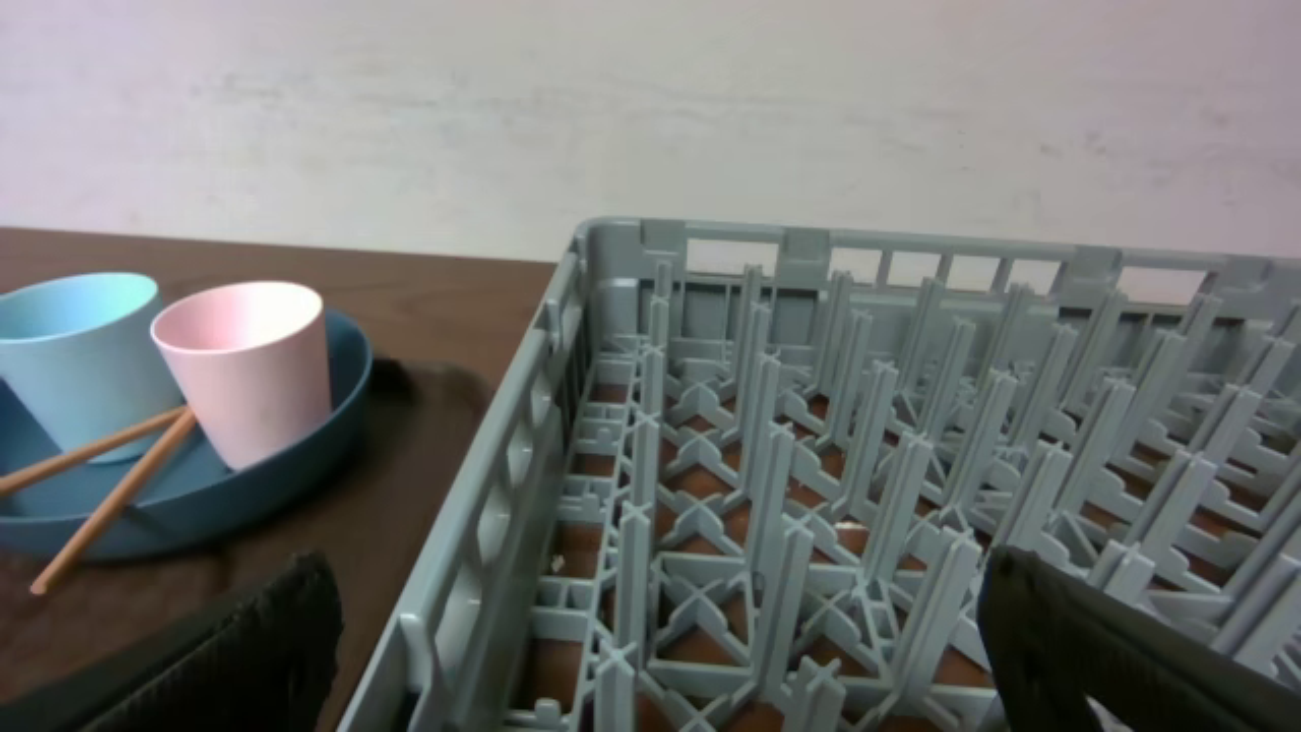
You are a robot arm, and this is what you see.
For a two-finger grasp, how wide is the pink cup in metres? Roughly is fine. 0.07
